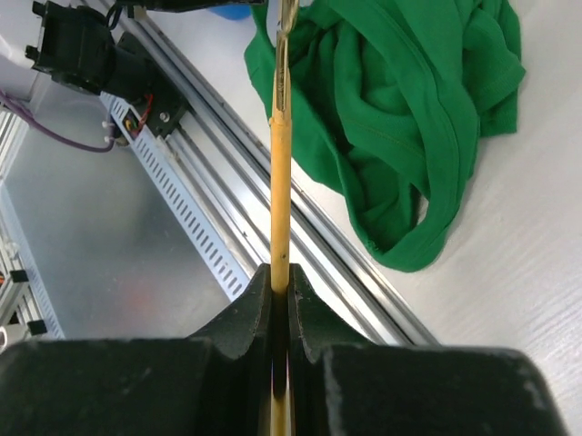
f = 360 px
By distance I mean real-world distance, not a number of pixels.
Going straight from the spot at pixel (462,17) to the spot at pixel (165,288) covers 44.4 cm.
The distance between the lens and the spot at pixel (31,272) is 69.2 cm.
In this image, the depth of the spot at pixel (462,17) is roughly 25.5 cm.
